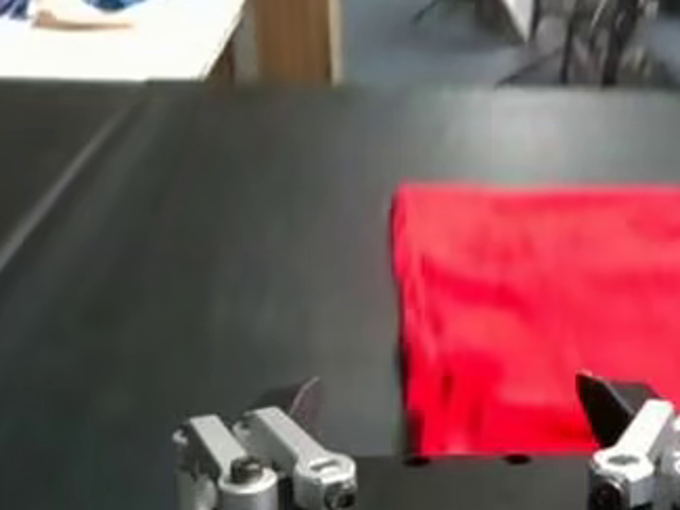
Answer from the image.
**Question:** What's the camera depth reading for the point at [275, 111]?
**Answer:** 63.0 cm

**Question:** distance from the point at [639, 371] to the point at [139, 276]?
**Answer:** 29.8 cm

**Question:** How far into the scene is the point at [109, 157], counting from the camera?
**Answer:** 56.7 cm

**Question:** From the camera, how far is the point at [411, 360]?
**Answer:** 37.0 cm

